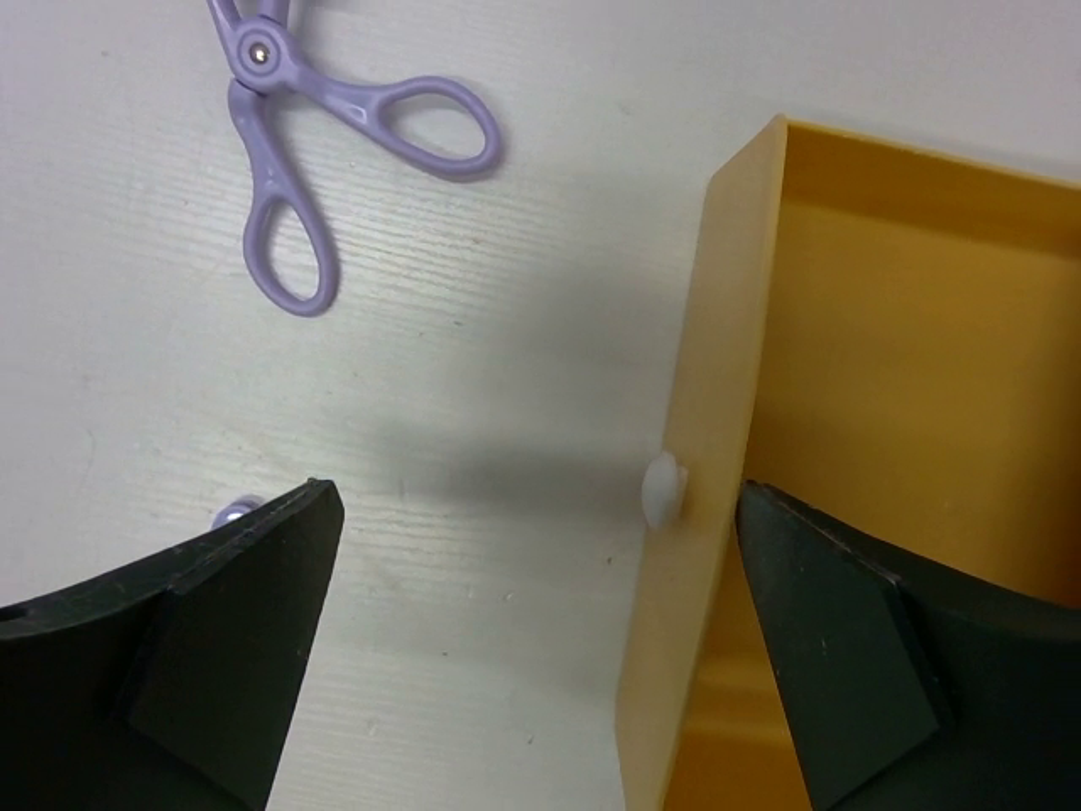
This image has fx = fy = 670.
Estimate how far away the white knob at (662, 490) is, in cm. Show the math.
Real size: about 2.2 cm
Edge pixels: (654, 529), (671, 453)
Size in pixels = sqrt((671 - 654)^2 + (529 - 453)^2) = 78 px
Depth = focal length * real size / size in pixels = 670 * 2.2 / 78 = 18.9 cm
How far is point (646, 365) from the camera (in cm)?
20.8
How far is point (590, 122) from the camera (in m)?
0.20
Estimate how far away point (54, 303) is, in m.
0.20
